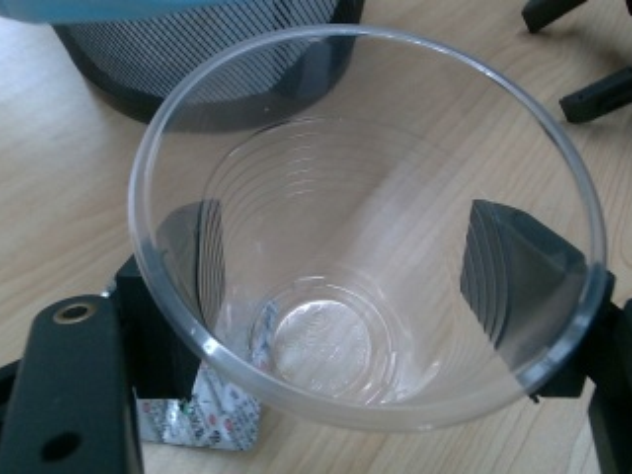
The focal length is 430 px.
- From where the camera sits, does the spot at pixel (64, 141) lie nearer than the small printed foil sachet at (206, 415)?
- nope
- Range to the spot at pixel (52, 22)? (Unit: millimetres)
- 149 millimetres
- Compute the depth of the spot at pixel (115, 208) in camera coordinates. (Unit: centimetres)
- 22.4 centimetres
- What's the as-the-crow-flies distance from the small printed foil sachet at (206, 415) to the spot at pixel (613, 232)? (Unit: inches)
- 9.1 inches
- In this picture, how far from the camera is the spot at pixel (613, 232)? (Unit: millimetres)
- 237 millimetres
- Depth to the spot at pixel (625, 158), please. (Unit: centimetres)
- 26.6 centimetres
